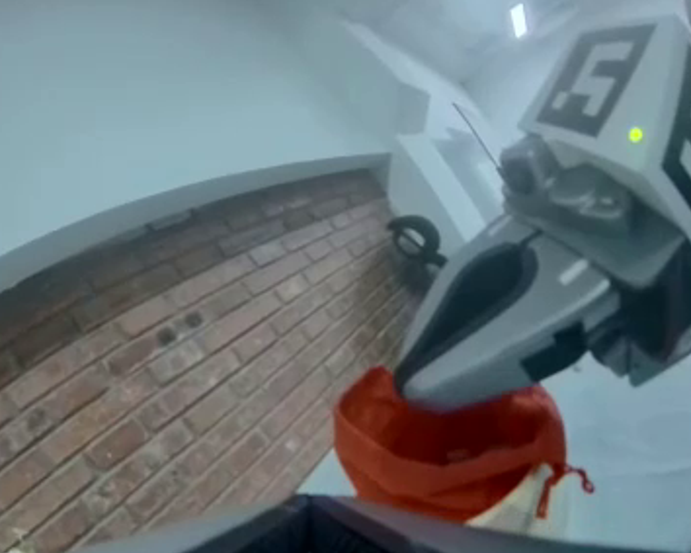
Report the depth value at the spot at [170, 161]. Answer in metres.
0.534 metres.
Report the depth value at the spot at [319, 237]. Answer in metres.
0.929 metres.
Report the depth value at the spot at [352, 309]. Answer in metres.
0.887 metres.
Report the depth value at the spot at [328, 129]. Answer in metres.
1.005 metres.
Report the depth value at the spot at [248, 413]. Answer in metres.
0.540 metres.
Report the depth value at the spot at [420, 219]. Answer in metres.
0.886 metres.
